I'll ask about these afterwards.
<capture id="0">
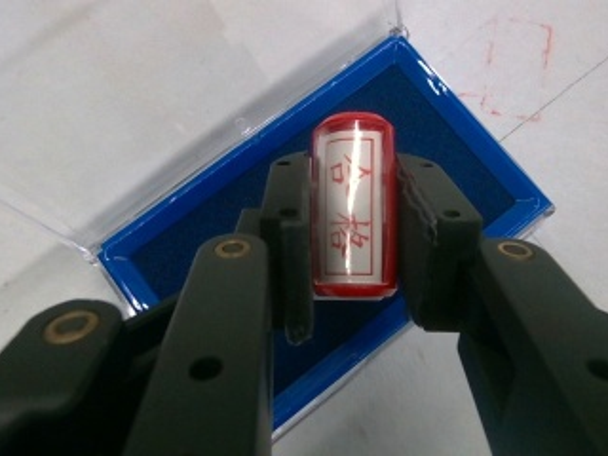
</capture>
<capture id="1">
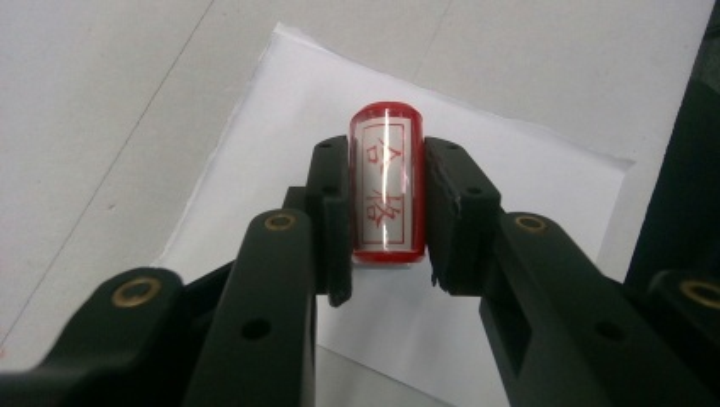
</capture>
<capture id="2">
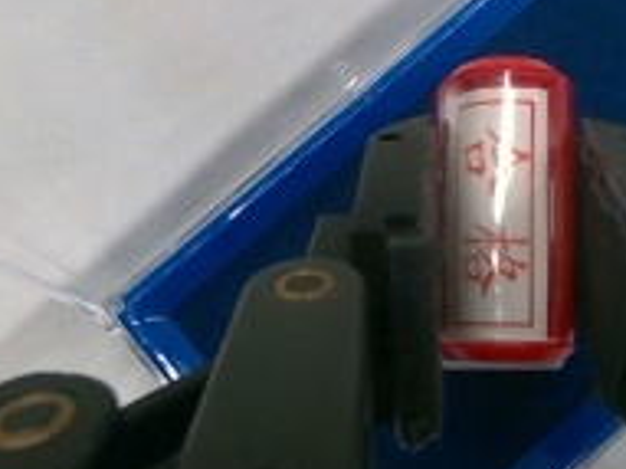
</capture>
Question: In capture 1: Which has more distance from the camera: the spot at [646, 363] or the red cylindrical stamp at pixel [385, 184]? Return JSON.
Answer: {"value": "red cylindrical stamp at pixel [385, 184]"}

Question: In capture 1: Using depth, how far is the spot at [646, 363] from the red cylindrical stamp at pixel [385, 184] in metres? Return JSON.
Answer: {"value_m": 0.069}

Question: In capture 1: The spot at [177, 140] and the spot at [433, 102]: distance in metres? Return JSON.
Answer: {"value_m": 0.104}

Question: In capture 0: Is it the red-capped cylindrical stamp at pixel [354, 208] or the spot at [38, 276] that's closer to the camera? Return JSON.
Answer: {"value": "red-capped cylindrical stamp at pixel [354, 208]"}

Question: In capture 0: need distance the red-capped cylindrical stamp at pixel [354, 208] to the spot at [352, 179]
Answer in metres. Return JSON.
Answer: {"value_m": 0.007}

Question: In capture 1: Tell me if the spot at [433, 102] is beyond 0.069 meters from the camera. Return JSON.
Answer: {"value": true}

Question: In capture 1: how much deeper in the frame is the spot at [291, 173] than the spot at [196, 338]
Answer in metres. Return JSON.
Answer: {"value_m": 0.076}

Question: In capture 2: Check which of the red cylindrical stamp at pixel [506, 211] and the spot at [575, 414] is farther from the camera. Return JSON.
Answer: {"value": "spot at [575, 414]"}

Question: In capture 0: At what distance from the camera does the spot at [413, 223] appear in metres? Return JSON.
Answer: {"value_m": 0.092}

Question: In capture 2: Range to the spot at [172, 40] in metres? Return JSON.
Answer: {"value_m": 0.175}

